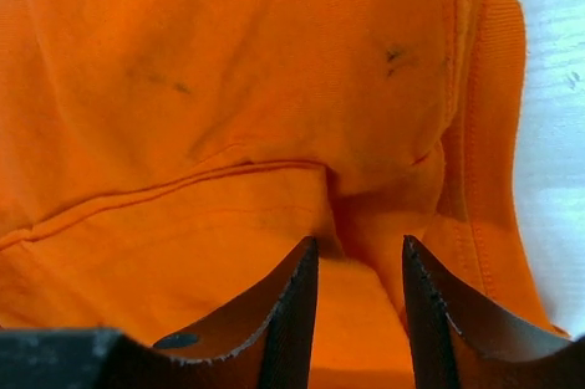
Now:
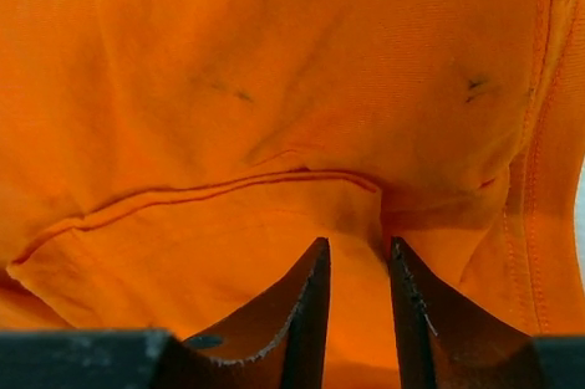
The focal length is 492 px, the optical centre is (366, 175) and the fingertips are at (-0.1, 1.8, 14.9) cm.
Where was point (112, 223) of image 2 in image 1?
[61, 231]
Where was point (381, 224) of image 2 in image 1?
[331, 214]
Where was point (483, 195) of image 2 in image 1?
[418, 172]
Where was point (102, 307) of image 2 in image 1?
[54, 322]
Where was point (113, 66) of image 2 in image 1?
[49, 62]
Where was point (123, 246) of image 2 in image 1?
[74, 256]
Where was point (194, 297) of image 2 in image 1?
[150, 307]
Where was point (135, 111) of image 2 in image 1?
[74, 108]
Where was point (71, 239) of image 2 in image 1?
[20, 252]
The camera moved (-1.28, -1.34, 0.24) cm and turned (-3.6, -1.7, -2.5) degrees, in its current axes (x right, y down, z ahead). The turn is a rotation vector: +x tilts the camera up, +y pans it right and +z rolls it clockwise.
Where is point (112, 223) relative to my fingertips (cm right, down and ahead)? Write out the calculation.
Same point in image 1: (61, 231)
Lens distortion: small
Corrected for the turn = (61, 231) rotated by (3.6, 1.7, 2.5) degrees = (81, 186)
Parallax in y = 186 - 223 = -37 px
Pixels from centre = 186 - 175 = 11 px
Depth = (focal length * move down - pixels from centre * move ahead) / parallax = (492 * (-1.34) - 11 * 0.24) / (-37) = (-659.28 - 2.64) / (-37) = -661.92 / (-37) = 17.9 cm
Right of the camera = (x - centre x) * depth / focal length = (112 - 366) * 17.9 / 492 = -9.2 cm
Down from the camera = (y - centre y) * depth / focal length = (223 - 175) * 17.9 / 492 = 1.7 cm
Offset = (right, down, depth) - fingertips = (-9.2, 1.7, 17.9) - (-0.1, 1.8, 14.9) = (-9.1, -0.1, 3.0) cm
Between the fingers? no
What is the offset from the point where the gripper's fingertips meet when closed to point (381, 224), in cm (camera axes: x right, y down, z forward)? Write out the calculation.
Same point in image 1: (331, 214)
Lens distortion: small
Corrected for the turn = (331, 214) rotated by (3.6, 1.7, 2.5) degrees = (345, 182)
Parallax in y = 182 - 224 = -42 px
Pixels from centre = 182 - 175 = 7 px
Depth = (focal length * move down - pixels from centre * move ahead) / parallax = (492 * (-1.34) - 7 * 0.24) / (-42) = (-659.28 - 1.68) / (-42) = -660.96 / (-42) = 15.7 cm
Right of the camera = (x - centre x) * depth / focal length = (381 - 366) * 15.7 / 492 = 0.5 cm
Down from the camera = (y - centre y) * depth / focal length = (224 - 175) * 15.7 / 492 = 1.6 cm
Offset = (right, down, depth) - fingertips = (0.5, 1.6, 15.7) - (-0.1, 1.8, 14.9) = (0.6, -0.2, 0.8) cm
Between the fingers? maybe
